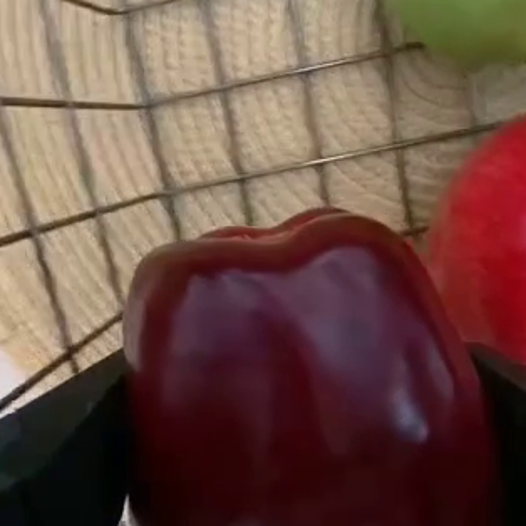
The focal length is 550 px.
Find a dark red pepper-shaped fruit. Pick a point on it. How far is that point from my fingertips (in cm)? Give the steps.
Where the fingertips would meet: at (295, 367), depth ≈ 10.9 cm
Dark red pepper-shaped fruit: at (315, 466), depth ≈ 7.5 cm
Ahead = object depth - fingertip depth = 7.5 - 10.9 = -3.4 cm
Right of the fingertips ≈ 0.0 cm
Down from the fingertips ≈ 0.8 cm
Distance = √(ahead² + right² + down²) = √((-3.4)² + 0.0² + 0.8²) = 3.5 cm
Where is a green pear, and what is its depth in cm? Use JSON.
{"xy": [486, 15], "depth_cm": 12.4}
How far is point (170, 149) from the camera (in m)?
0.179
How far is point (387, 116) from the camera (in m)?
0.174
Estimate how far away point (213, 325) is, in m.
0.078
